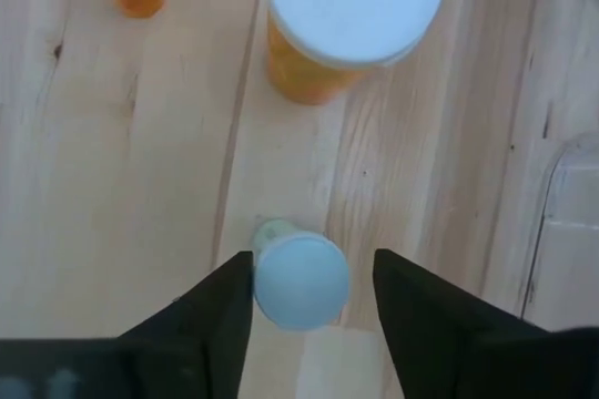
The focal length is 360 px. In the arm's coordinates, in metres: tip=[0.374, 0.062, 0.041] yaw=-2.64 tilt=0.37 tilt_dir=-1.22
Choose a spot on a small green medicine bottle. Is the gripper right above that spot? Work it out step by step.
Small green medicine bottle: at (300, 277)
Going straight down, the gripper lands at: (304, 261)
Offset right in the image ≈ -0.003 m
Offset up in the image ≈ -0.002 m
Image right, in the arm's axes = (cos(yaw), sin(yaw)) = (cos(-2.64), sin(-2.64)) = (-0.877, -0.481)
Image up, in the arm's axes = (-sin(yaw), cos(yaw)) = (0.481, -0.877)
Move = offset right * image right + offset up * image up = -0.003 * (-0.877, -0.481) + (-0.002) * (0.481, -0.877) = (0.002, 0.003) m
New position = tip + move = (0.374, 0.062) + (0.002, 0.003) = (0.376, 0.065) m
Distance to move = sqrt(0.002^2 + 0.003^2) = 0.004 m
Lined up (within 0.02 m)? 0.004 < 0.02, so yes
